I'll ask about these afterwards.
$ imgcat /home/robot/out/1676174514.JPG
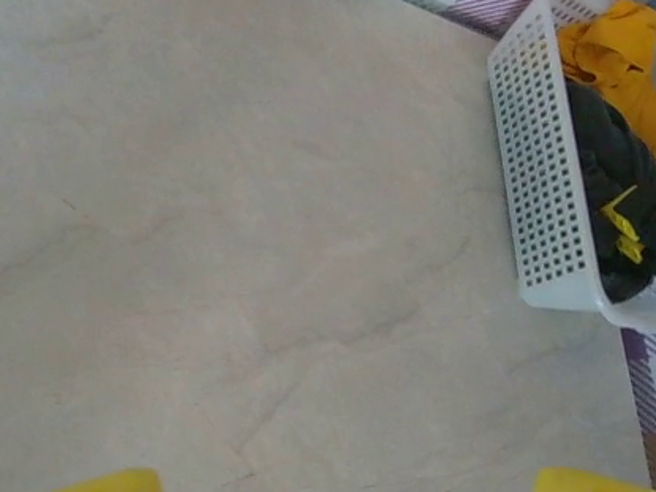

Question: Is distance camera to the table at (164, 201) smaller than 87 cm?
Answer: yes

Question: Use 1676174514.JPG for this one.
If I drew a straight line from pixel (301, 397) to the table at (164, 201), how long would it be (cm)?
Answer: 16.2

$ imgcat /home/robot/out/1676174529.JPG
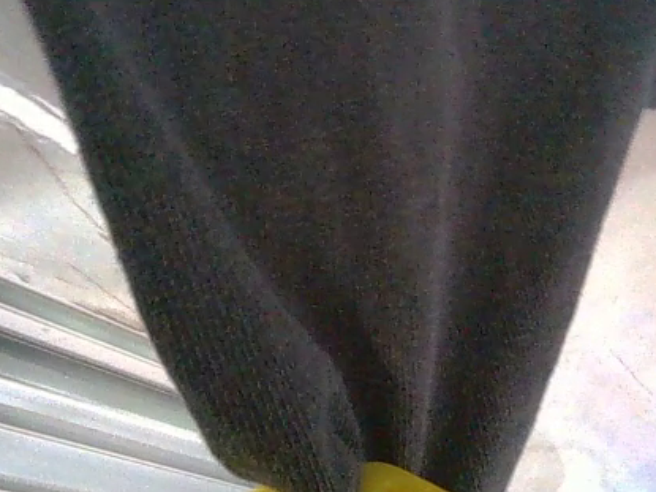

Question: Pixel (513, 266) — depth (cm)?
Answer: 18.6

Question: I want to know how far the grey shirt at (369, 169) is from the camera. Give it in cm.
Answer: 16.2

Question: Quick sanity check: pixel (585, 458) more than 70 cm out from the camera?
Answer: no

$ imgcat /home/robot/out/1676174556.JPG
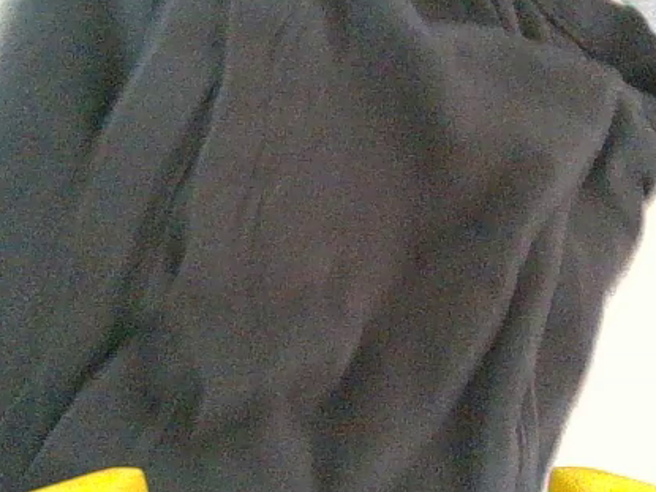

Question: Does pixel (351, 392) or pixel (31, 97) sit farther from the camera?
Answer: pixel (351, 392)

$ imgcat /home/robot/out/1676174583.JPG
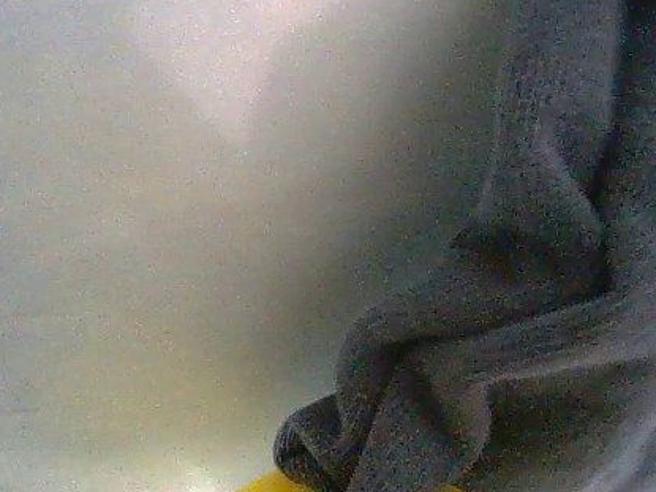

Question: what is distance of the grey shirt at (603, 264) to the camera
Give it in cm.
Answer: 8.1

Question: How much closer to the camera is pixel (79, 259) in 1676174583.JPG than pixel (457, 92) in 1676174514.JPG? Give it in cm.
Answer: 56.4

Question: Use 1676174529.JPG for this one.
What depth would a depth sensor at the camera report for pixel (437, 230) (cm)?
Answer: 17.6

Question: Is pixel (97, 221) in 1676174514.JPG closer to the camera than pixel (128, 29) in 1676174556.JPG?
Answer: no

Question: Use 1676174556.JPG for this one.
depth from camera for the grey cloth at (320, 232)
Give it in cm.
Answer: 19.0

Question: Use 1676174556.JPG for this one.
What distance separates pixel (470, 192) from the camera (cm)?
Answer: 21.7

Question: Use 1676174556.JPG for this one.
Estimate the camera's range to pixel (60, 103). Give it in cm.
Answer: 14.3

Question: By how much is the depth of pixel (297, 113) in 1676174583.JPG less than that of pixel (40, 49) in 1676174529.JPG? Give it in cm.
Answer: 6.4

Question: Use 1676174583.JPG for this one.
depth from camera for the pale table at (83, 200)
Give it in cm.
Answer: 6.3

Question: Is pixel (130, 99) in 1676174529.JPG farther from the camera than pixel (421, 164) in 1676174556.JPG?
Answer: no

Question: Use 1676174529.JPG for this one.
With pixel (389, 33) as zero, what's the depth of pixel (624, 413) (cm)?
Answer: 17.3

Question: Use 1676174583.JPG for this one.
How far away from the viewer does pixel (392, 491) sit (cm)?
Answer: 7.4

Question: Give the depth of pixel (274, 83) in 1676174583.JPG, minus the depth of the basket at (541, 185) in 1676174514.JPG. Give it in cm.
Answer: -50.2

